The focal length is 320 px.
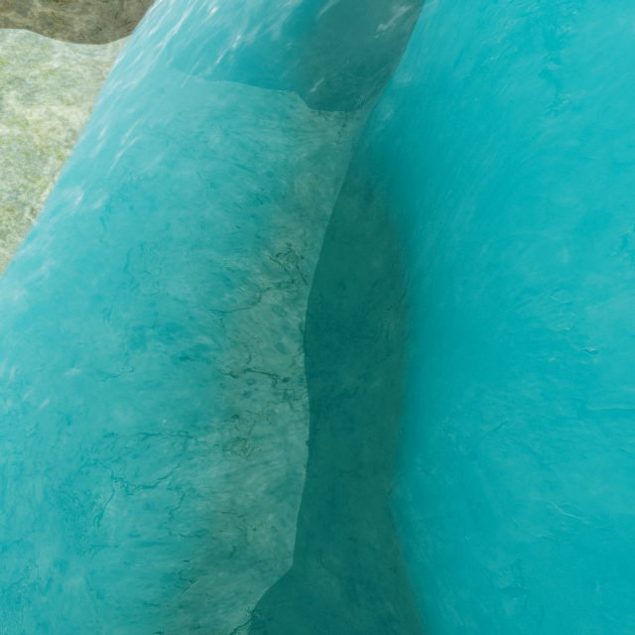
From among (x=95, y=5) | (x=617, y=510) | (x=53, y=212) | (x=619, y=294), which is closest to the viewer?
(x=617, y=510)

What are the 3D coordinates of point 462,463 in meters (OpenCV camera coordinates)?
(1.93, 1.94, 4.21)

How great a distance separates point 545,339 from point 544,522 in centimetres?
191

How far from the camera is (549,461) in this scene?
3355 millimetres

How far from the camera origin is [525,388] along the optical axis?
3650 mm

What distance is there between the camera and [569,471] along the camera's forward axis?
321 cm

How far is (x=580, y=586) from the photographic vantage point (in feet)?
9.87

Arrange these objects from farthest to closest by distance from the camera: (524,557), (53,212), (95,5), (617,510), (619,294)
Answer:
(95,5), (53,212), (524,557), (619,294), (617,510)

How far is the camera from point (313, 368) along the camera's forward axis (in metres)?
10.8

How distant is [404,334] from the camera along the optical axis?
25.3ft

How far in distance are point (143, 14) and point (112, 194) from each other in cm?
732

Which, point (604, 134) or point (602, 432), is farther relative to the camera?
point (604, 134)

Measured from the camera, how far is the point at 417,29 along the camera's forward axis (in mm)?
8133

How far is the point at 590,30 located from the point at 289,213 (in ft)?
27.5

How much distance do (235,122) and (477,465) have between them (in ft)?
39.6

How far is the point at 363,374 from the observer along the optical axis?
977 cm

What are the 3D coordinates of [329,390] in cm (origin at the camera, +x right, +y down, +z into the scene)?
(40, 233, 1012)

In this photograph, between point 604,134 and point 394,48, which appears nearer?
point 604,134

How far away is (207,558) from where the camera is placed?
814 centimetres

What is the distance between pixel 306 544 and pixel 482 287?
8469 mm

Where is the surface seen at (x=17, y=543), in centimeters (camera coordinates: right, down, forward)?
(-741, 557, 784)

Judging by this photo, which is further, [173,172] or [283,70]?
[283,70]

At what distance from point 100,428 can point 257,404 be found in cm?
404
